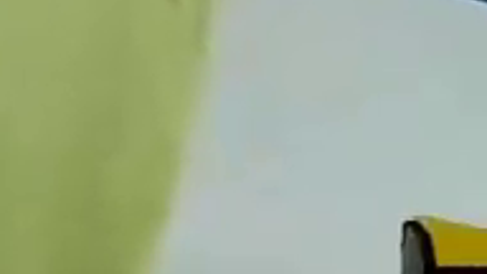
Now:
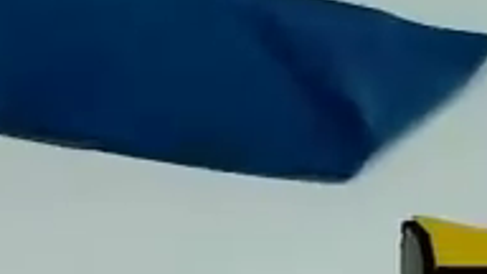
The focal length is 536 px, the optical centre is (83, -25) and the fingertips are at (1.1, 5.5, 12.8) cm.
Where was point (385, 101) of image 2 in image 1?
out of view
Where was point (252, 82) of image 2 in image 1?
out of view
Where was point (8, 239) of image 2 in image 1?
[336, 50]
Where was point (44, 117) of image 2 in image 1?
out of view
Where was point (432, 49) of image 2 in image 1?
out of view
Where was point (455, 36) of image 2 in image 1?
out of view
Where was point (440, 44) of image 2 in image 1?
out of view
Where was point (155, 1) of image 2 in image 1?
out of view
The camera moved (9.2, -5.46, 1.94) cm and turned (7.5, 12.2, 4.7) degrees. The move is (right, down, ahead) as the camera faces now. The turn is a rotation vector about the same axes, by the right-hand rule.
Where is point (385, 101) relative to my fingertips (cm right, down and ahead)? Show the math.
Same point in image 1: out of view, so can't triangulate
Depth by eye: about 21.6 cm
Right of the camera: about 14.0 cm
Down from the camera: about 5.9 cm
From the fingertips = (right, down, depth) - fingertips = (14.0, 5.9, 21.6) - (1.1, 5.5, 12.8) = (12.9, 0.4, 8.8) cm
Would the fingertips close on that exact spot? no
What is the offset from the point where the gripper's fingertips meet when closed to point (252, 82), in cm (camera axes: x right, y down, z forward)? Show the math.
Same point in image 1: out of view, so can't triangulate
Depth by eye: about 23.9 cm
Right of the camera: about 7.9 cm
Down from the camera: about 5.0 cm
From the fingertips = (right, down, depth) - fingertips = (7.9, 5.0, 23.9) - (1.1, 5.5, 12.8) = (6.8, -0.5, 11.1) cm
Would the fingertips close on that exact spot? no
